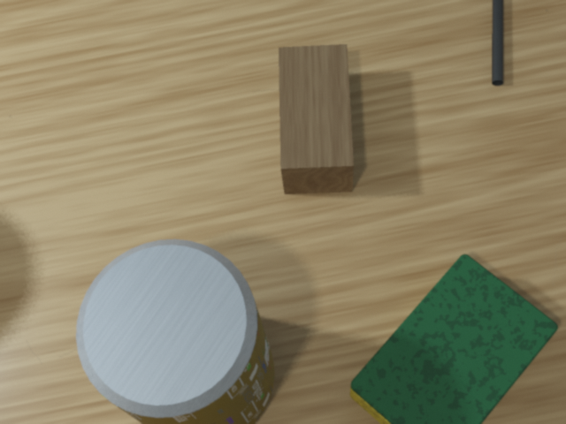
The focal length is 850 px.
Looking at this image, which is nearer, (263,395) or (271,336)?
(263,395)

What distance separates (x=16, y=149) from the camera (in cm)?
49.9

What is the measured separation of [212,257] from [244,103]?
17.3 centimetres

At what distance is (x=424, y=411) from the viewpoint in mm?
399

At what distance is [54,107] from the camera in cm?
50.8

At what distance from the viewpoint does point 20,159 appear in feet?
1.627

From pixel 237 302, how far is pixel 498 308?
14.5 centimetres

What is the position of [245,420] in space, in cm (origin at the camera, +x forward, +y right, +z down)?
(40.2, -1.8, 9.9)

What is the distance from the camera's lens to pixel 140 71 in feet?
1.686

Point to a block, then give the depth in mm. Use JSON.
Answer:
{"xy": [315, 119], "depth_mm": 456}

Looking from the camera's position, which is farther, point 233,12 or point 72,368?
point 233,12

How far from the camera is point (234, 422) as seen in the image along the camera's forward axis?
15.32 inches

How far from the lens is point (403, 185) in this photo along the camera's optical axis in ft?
1.559

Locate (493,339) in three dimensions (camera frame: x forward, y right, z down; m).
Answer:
(0.410, 0.101, 0.062)

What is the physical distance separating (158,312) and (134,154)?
172 millimetres

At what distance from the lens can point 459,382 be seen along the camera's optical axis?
0.403m

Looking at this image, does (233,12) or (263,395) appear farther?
(233,12)

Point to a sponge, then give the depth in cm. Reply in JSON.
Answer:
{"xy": [454, 352], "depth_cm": 40.9}

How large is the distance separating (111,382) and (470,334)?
0.177 meters
